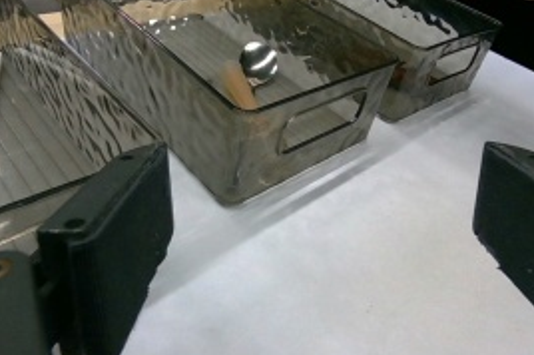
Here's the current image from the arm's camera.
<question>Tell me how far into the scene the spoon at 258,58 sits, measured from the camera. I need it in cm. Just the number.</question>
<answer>37.9</answer>
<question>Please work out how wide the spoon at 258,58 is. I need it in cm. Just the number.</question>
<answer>3.0</answer>
